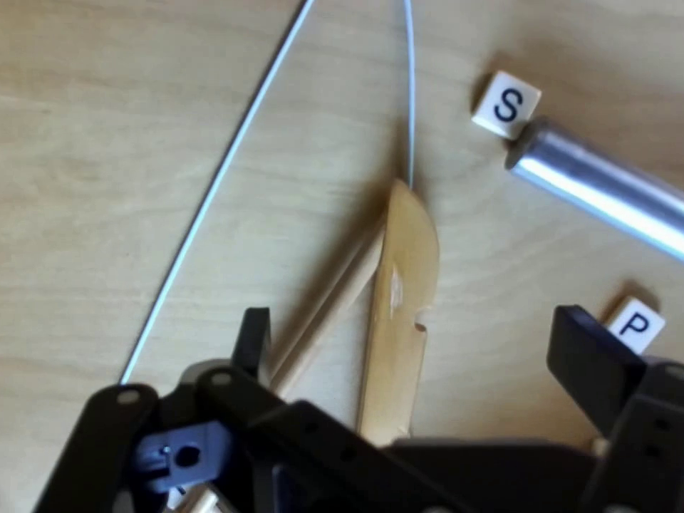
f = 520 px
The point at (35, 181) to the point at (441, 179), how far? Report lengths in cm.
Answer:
about 14.4 centimeters
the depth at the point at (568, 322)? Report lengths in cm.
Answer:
about 15.1 centimeters
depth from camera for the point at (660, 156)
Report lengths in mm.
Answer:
about 195 millimeters
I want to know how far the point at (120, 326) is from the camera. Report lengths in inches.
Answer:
about 7.6 inches
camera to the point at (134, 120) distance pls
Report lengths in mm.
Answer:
about 177 millimeters
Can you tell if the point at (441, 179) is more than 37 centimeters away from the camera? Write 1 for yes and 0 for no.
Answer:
0
